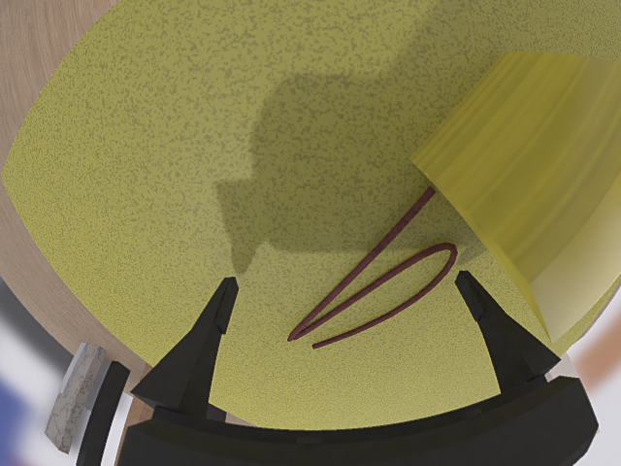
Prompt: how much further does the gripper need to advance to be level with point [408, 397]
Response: 0.012 meters

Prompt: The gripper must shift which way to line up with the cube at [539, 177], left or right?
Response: Right

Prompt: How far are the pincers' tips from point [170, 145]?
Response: 0.088 meters

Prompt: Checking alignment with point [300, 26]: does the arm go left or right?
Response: Left

